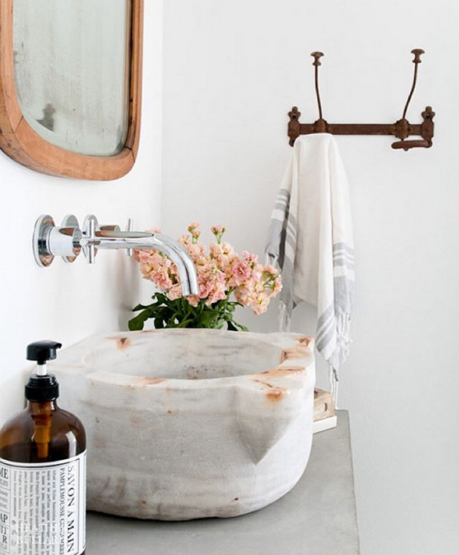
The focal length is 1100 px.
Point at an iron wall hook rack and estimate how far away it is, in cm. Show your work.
Location: (368, 128)
Edges: (289, 114), (432, 121)
Size in the image = sqrt((432 - 289)**2 + (121 - 114)**2) = 143 px
Physical size ~ 31.3 cm
Distance = focal length * physical size / size in the image = 1100 * 31.3 / 143 = 240.8 cm
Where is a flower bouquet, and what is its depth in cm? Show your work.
Location: (213, 285)
Edges: (133, 309), (279, 276)
Size in the image = sqrt((279 - 133)**2 + (309 - 276)**2) = 150 px
Physical size ~ 27.3 cm
Distance = focal length * physical size / size in the image = 1100 * 27.3 / 150 = 200.2 cm
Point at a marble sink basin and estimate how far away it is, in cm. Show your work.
Location: (190, 419)
Edges: (62, 406), (311, 419)
Size in the image = sqrt((311 - 62)**2 + (419 - 406)**2) = 249 px
Physical size ~ 34.4 cm
Distance = focal length * physical size / size in the image = 1100 * 34.4 / 249 = 152.0 cm
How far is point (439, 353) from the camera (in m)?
2.443
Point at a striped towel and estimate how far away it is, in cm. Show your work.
Location: (316, 244)
Edges: (307, 135), (334, 394)
Size in the image = sqrt((334 - 307)**2 + (394 - 135)**2) = 260 px
Physical size ~ 55.2 cm
Distance = focal length * physical size / size in the image = 1100 * 55.2 / 260 = 233.5 cm
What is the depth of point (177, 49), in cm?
248.8
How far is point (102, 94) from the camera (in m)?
1.900
